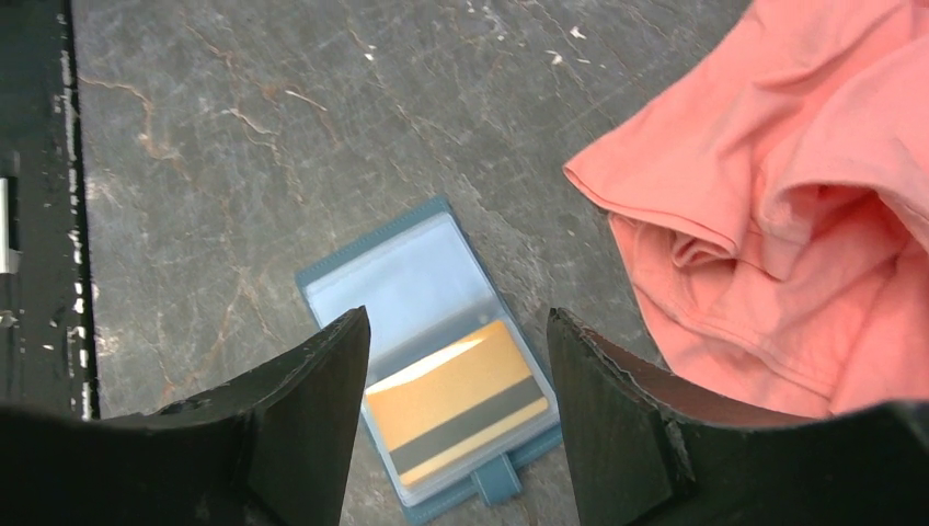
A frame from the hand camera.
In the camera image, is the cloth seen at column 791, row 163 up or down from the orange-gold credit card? up
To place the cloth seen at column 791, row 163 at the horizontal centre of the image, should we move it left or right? left
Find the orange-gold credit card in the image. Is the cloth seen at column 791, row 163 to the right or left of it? right
